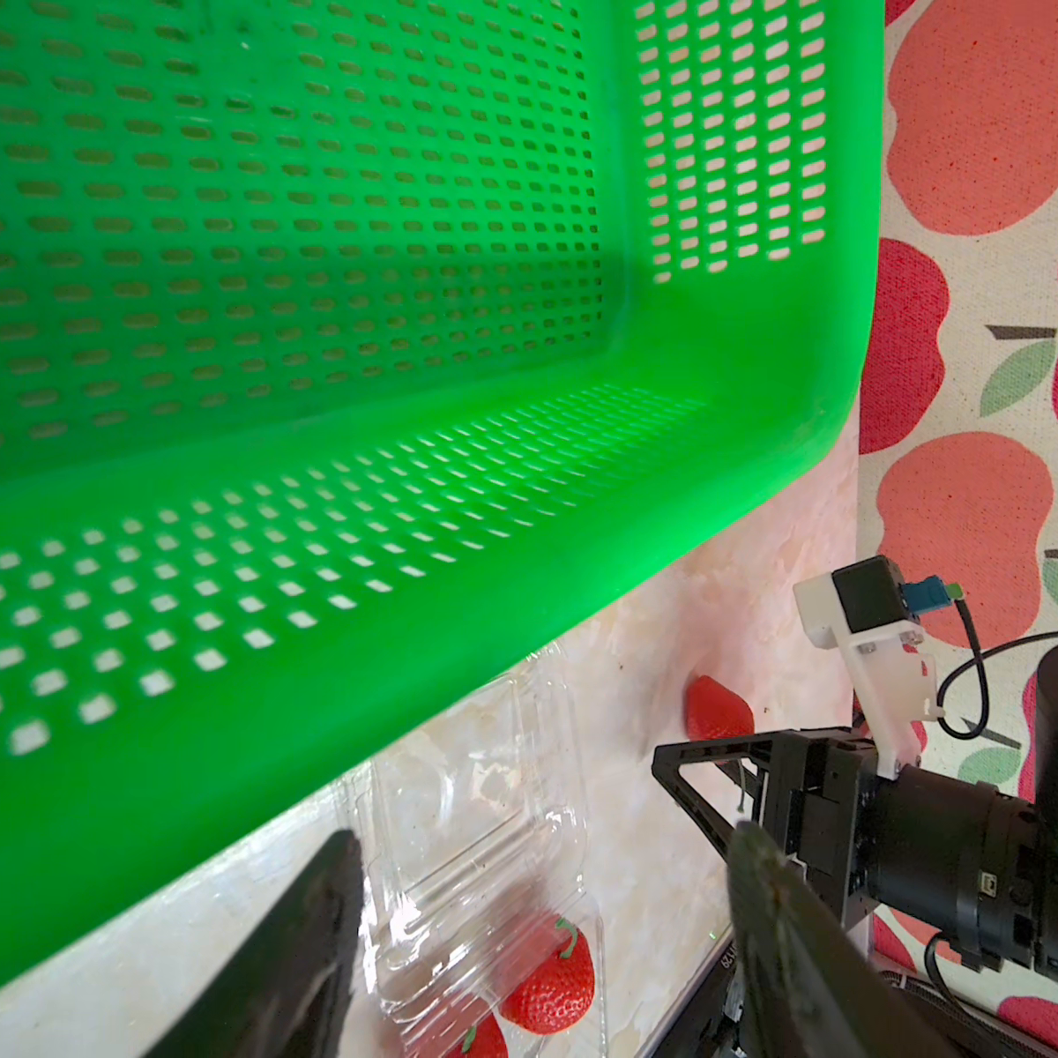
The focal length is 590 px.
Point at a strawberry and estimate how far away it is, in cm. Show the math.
Position in the image: (550, 1001)
Endpoints: (535, 969), (589, 1005)
Span in pixels = sqrt((589 - 535)^2 + (1005 - 969)^2) = 65 px
True span: about 2.7 cm
Depth = focal length * true span / span in pixels = 590 * 2.7 / 65 = 24.5 cm
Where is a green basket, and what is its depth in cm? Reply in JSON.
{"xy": [257, 343], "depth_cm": 16.1}
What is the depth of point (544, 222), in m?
0.23
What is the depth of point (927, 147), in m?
0.49
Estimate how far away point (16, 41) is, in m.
0.12
